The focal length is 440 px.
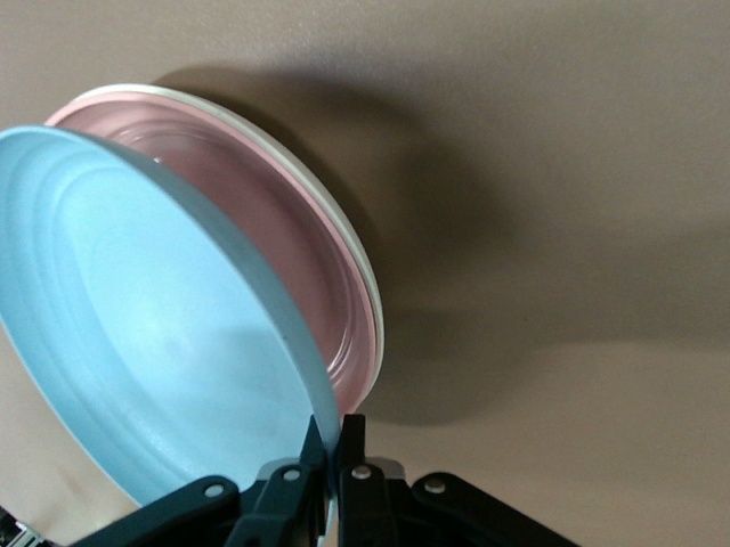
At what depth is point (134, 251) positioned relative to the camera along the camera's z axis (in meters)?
0.17

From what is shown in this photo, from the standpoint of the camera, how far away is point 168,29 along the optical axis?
0.573 ft

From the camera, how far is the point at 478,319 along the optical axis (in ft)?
0.63

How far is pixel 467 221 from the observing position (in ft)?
0.56

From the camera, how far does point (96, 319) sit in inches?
7.36

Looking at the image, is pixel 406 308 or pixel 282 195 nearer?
pixel 282 195

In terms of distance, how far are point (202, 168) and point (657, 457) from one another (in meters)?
0.23

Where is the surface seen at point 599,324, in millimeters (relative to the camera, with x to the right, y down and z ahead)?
(91, 19, 173)

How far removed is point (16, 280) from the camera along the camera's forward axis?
0.569 feet

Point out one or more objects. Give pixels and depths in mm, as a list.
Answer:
- beige plate [339,218]: 156 mm

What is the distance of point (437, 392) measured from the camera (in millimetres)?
227

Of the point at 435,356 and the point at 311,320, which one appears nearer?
the point at 311,320

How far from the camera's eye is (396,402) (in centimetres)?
24.3

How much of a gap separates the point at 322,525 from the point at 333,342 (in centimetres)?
8.3

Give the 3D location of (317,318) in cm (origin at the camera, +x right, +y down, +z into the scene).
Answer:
(-2.2, 1.9, 19.3)

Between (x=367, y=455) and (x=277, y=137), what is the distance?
0.657 ft

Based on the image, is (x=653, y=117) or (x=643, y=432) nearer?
(x=653, y=117)

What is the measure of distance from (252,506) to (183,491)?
0.69 inches
